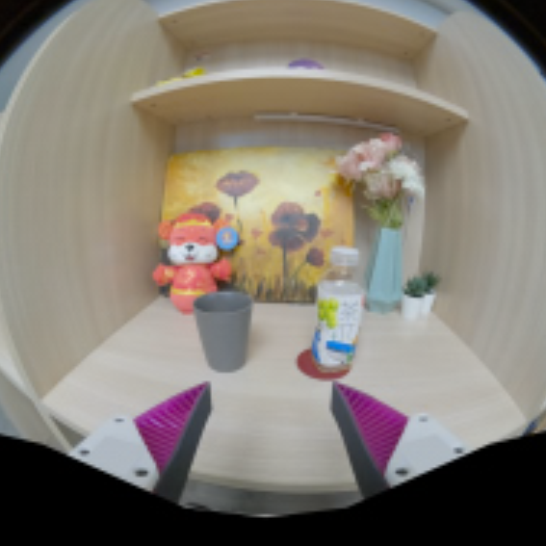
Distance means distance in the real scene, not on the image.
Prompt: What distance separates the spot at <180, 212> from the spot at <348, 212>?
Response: 42.8cm

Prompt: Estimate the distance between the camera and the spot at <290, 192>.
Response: 59.9cm

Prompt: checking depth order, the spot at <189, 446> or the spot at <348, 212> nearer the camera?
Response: the spot at <189, 446>

